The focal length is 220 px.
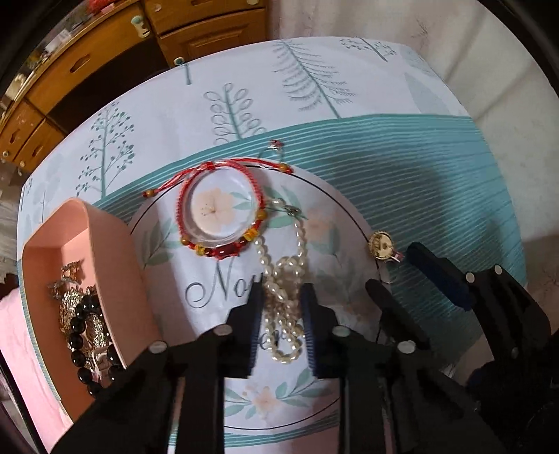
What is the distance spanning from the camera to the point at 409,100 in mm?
158

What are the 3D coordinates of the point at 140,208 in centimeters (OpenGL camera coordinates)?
(-10.4, 2.1, -13.7)

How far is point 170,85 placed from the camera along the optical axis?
157 mm

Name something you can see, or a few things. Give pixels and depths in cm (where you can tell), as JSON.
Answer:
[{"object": "red stone", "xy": [274, 147], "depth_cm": 14.5}, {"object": "pink box", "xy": [105, 265], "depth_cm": 9.4}, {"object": "white pearl necklace", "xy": [285, 279]}, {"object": "printed tablecloth", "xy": [384, 168], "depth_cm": 14.4}, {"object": "red braided bracelet", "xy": [220, 210]}]

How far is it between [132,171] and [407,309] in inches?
9.42

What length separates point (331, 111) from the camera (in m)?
0.151

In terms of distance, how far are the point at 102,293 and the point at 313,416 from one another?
0.524 feet

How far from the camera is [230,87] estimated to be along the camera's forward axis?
0.155m

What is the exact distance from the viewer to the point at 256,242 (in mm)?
133

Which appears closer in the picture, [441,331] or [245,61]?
[441,331]

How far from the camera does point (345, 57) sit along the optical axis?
166 mm

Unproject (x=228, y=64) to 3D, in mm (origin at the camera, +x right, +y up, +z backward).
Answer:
(-50, 175, -161)

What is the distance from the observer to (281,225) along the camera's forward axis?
0.136 metres

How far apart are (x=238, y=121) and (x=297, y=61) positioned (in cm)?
10.1

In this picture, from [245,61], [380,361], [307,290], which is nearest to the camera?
[380,361]

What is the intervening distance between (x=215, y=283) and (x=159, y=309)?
4.7 cm

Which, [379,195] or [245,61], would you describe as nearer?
[379,195]

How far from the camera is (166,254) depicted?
5.20 inches
